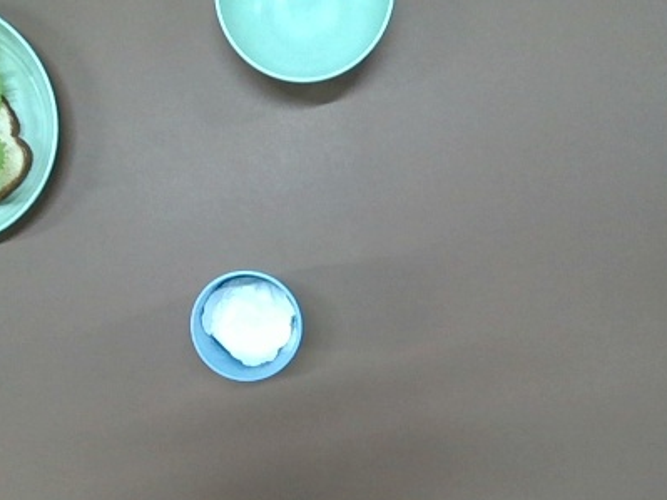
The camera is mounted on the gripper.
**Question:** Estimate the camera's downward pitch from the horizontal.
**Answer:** 86 degrees

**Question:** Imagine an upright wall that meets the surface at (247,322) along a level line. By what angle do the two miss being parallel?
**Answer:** 89 degrees

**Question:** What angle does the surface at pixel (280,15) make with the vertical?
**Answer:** 80 degrees

